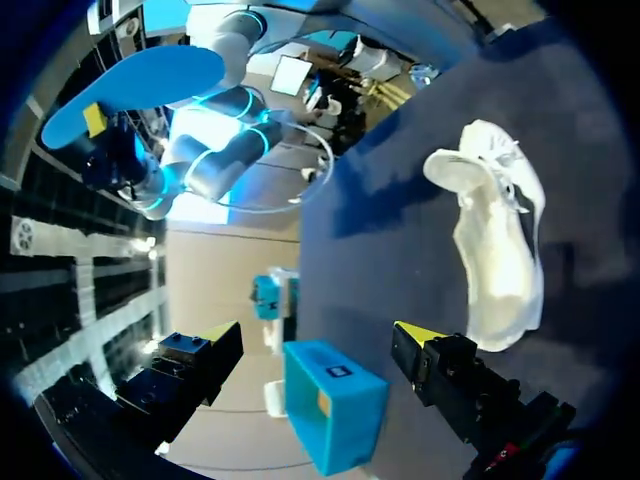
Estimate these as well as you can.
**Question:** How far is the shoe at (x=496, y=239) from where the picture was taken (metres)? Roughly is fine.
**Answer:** Somewhere near 0.2 metres.

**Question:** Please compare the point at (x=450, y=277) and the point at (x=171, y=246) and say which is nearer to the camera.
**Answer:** The point at (x=450, y=277) is closer.

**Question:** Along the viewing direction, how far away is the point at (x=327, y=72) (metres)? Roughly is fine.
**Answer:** About 1.8 metres from the camera.

